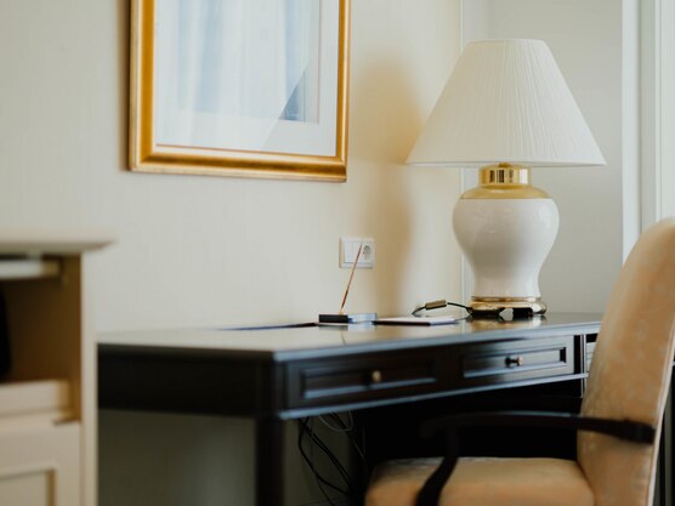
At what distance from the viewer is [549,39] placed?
355 cm

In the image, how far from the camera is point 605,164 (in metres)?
3.24

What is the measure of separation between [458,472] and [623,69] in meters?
1.60

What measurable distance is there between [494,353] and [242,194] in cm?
72

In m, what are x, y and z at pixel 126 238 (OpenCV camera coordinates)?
(-0.46, -0.03, 2.48)

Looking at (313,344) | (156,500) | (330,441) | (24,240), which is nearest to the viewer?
(24,240)

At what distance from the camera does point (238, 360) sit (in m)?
2.01

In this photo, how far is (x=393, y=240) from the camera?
10.6 feet

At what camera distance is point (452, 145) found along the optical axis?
9.90 feet

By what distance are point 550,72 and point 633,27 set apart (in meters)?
0.63

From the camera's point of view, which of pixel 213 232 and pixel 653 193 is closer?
pixel 213 232

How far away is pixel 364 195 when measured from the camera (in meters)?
3.13

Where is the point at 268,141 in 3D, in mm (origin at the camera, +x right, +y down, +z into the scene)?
(-169, -275, 2793)

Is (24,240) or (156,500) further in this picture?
(156,500)

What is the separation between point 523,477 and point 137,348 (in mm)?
854

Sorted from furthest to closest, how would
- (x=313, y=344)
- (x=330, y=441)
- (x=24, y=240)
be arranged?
1. (x=330, y=441)
2. (x=313, y=344)
3. (x=24, y=240)

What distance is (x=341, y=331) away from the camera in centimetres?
249

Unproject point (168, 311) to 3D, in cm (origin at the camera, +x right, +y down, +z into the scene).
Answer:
(-38, 13, 257)

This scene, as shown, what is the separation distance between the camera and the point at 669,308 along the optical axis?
225cm

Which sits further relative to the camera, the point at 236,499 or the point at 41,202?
the point at 236,499

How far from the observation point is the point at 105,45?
243 cm

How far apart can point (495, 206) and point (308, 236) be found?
50 cm

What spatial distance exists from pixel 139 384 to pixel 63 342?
0.77 feet
